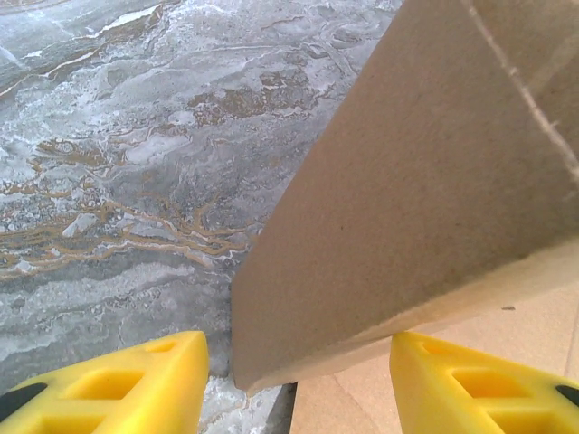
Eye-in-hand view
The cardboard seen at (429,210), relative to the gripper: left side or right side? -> right
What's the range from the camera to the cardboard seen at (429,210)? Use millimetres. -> 62
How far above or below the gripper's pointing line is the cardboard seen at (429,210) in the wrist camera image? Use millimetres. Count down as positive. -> -46
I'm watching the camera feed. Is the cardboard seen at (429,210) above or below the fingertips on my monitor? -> above
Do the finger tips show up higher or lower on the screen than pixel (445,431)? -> higher
